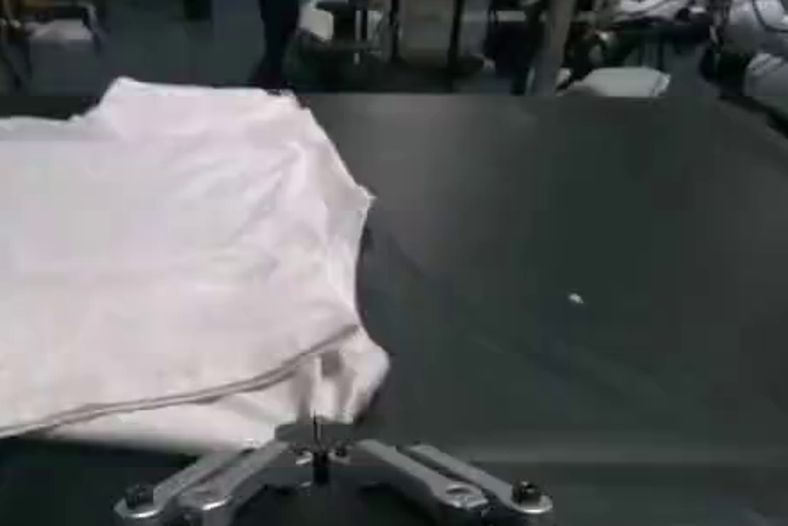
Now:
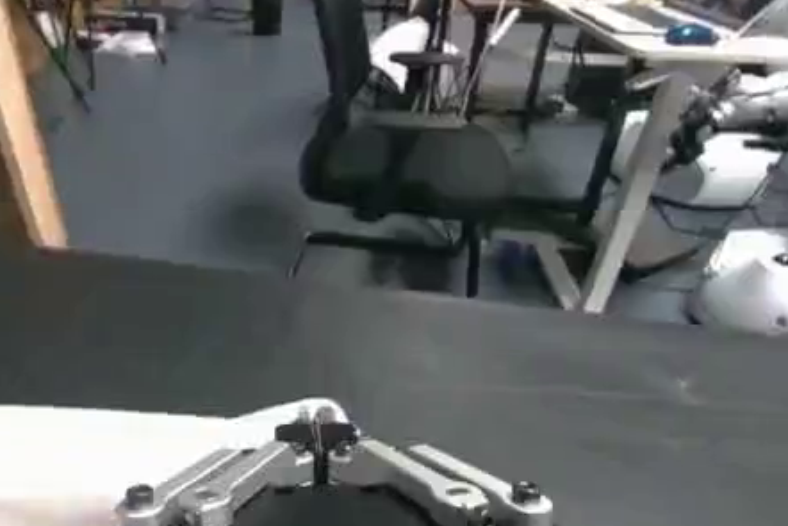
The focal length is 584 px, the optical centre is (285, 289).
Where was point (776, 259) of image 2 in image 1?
hidden
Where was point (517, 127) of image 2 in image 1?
[442, 80]
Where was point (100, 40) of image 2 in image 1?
[32, 29]
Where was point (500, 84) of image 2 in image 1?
[423, 47]
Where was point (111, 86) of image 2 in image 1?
[49, 72]
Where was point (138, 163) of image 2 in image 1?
hidden
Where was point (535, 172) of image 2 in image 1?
hidden
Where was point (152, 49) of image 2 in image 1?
[86, 35]
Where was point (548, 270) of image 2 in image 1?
hidden
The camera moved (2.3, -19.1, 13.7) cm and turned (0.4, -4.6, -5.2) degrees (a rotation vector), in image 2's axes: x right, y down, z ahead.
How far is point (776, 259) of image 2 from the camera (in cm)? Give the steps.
Match in image 1: hidden, so can't triangulate
Estimated depth ≈ 145.0 cm
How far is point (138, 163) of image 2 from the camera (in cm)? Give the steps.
Match in image 1: hidden, so can't triangulate
Estimated depth ≈ 273.3 cm
